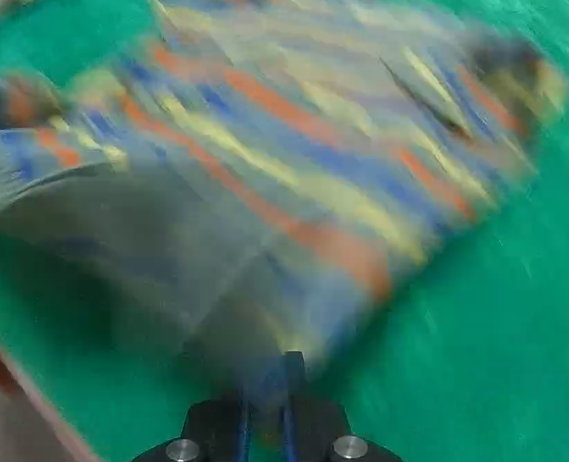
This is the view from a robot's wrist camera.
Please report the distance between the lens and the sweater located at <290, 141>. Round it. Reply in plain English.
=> The camera is 26 cm from the sweater located at <290, 141>.
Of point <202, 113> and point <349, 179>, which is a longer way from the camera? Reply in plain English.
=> My answer is point <202, 113>.
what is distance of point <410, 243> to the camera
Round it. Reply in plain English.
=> 22 cm or so.
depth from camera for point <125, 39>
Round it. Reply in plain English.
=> Close to 41 cm.
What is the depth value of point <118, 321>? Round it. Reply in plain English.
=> It's 21 cm away.
